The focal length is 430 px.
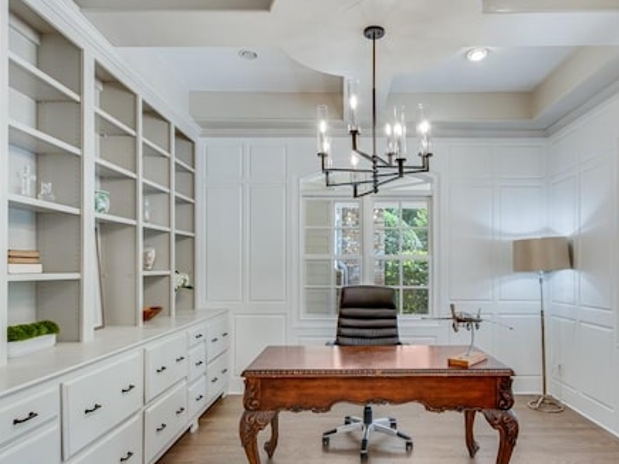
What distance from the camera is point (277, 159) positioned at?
4.59 m

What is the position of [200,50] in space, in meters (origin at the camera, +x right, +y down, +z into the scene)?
(-0.82, -1.40, 3.58)

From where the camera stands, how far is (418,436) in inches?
121

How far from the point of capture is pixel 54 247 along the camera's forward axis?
8.60 ft

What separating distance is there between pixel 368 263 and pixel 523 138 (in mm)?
2053

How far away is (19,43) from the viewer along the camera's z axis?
2.52m

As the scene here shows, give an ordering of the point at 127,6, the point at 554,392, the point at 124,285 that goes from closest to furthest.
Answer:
the point at 127,6, the point at 124,285, the point at 554,392

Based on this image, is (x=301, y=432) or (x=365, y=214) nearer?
(x=301, y=432)

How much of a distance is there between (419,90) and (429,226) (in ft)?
4.43

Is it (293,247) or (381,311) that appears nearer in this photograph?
(381,311)

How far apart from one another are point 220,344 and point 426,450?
210 cm

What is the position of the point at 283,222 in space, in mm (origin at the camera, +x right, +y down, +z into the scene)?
(-250, -94, 4518)

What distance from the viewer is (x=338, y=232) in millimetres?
4592

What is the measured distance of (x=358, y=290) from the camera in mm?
3401

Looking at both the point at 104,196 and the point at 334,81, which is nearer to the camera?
the point at 104,196

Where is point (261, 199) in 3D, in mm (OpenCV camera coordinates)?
(-467, -327, 4562)

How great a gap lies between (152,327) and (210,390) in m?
0.97

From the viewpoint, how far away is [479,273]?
4.26m

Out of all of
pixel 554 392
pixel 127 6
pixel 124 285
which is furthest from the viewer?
pixel 554 392

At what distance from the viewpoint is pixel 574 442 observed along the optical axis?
288 cm

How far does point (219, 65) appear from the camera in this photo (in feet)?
12.6

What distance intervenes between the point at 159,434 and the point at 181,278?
165 cm

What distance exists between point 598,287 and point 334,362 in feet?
7.96
